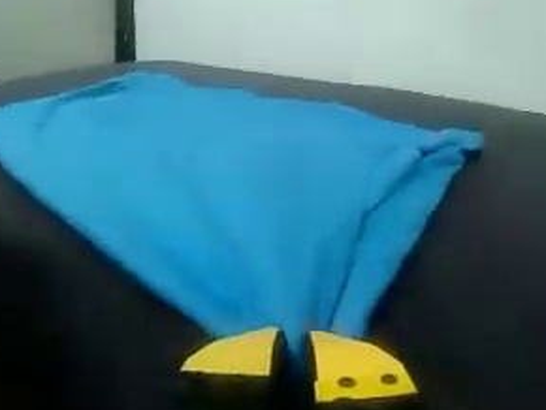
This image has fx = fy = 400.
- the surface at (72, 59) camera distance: 1012 millimetres
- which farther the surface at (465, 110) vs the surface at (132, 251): the surface at (465, 110)
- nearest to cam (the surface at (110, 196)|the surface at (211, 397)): the surface at (211, 397)
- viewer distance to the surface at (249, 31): 807 millimetres
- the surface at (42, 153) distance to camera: 275 millimetres
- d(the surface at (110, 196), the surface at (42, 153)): 110 millimetres
